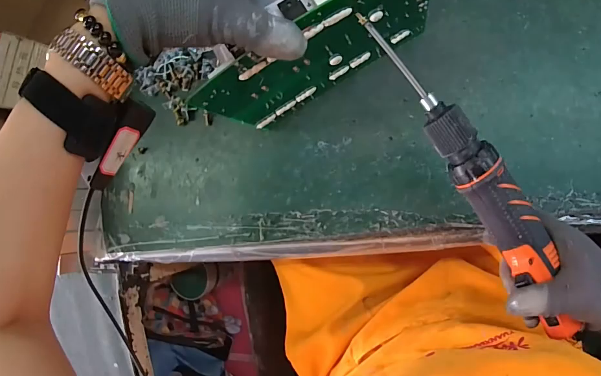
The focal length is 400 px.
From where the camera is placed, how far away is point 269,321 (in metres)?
0.878

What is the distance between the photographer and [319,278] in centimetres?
52.3

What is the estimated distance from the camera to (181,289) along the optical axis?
729 millimetres

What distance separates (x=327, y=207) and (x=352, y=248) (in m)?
0.047

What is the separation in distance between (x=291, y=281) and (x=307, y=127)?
0.764 ft

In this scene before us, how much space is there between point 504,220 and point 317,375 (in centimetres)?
36.2

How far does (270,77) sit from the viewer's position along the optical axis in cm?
29.8

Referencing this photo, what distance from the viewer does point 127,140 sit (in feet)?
0.884

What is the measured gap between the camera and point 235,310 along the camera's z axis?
0.842 meters

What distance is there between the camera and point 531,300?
24.2cm

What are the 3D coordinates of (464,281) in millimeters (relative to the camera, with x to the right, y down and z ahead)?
(204, 115, 458)

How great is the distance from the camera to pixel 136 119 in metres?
0.270

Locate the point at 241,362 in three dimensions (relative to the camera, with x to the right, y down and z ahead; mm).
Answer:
(-146, 396, 851)

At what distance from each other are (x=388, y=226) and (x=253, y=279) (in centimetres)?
54.7

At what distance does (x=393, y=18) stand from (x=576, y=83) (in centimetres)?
20.2

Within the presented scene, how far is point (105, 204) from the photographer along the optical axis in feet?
1.544

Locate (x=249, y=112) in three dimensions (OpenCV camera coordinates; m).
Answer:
(-0.045, -0.064, 0.335)
